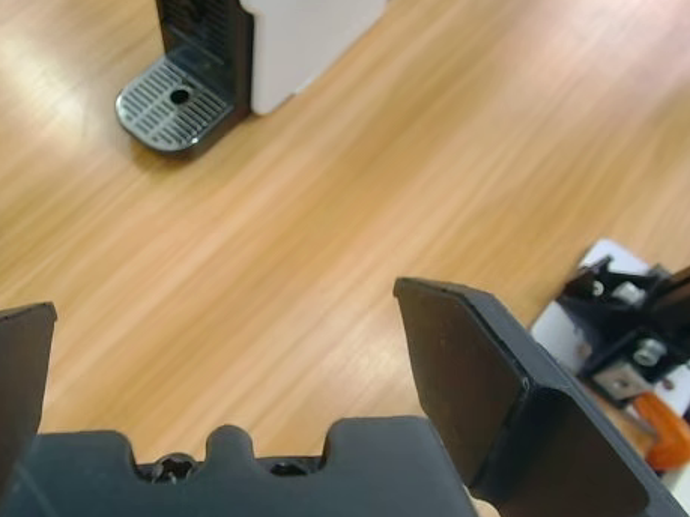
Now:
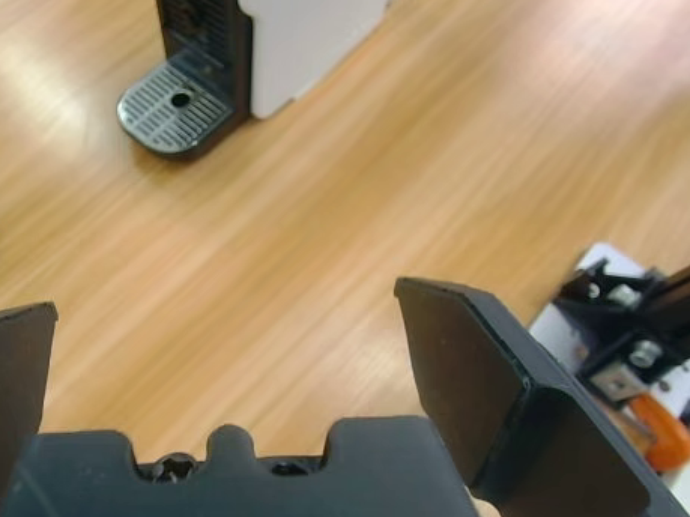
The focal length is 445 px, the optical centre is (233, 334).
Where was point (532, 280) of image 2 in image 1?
[535, 278]
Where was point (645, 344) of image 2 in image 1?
[649, 343]
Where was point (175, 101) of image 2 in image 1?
[174, 97]
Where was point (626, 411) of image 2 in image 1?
[629, 409]
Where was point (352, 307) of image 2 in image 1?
[353, 305]
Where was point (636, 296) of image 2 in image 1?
[641, 294]
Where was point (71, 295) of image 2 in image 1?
[70, 294]
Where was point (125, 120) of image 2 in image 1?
[124, 118]
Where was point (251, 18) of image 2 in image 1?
[253, 15]
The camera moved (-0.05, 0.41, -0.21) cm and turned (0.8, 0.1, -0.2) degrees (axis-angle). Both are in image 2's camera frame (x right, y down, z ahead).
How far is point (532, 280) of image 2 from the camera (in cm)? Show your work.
In image 1: (535, 278)
Lens distortion: small
With the camera's turn undone = (535, 278) rotated by (-0.8, -0.1, 0.2) degrees = (534, 285)
Parallax in y = 285 - 280 = 5 px, too small to triangulate
Estimated depth ~ 34.0 cm
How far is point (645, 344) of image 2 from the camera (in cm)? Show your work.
In image 1: (649, 343)
Lens distortion: small
With the camera's turn undone = (649, 343) rotated by (-0.8, -0.1, 0.2) degrees = (648, 351)
Parallax in y = 351 - 344 = 7 px, too small to triangulate
Estimated depth ~ 28.0 cm
